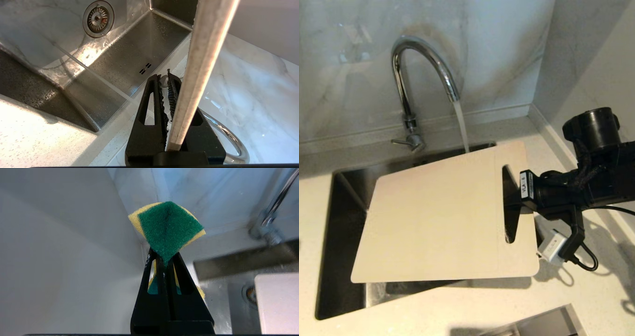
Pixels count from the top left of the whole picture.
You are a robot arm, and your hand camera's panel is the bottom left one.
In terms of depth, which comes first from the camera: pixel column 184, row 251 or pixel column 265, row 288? It looks like pixel column 265, row 288 is nearer.
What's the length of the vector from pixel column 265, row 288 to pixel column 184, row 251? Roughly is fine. It comes to 279 millimetres.
